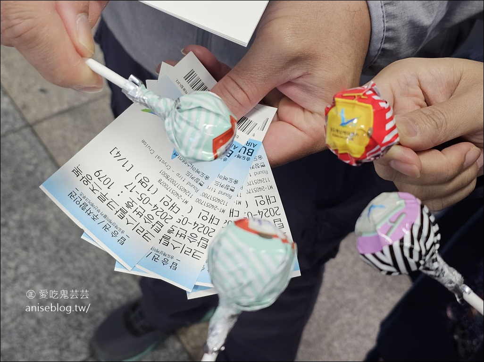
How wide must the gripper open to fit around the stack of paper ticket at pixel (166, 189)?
Best guess: 9 cm.
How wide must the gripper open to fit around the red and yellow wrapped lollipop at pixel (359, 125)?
Best guess: 3 cm.
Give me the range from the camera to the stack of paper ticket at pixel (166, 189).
27 cm, roughly.
